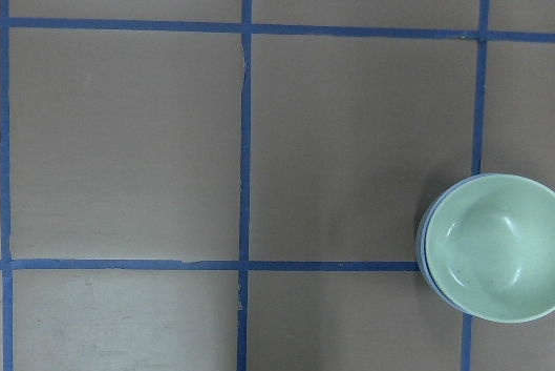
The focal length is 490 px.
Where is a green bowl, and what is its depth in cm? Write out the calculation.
Pixel: (490, 228)
Edge pixels: (489, 174), (489, 320)
Size in pixels = 320 - 174 = 146 px
Actual size: about 13.6 cm
Depth = focal length * actual size / size in pixels = 490 * 13.6 / 146 = 45.6 cm
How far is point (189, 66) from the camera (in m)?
0.488
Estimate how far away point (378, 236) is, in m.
0.508
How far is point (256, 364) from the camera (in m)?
0.510
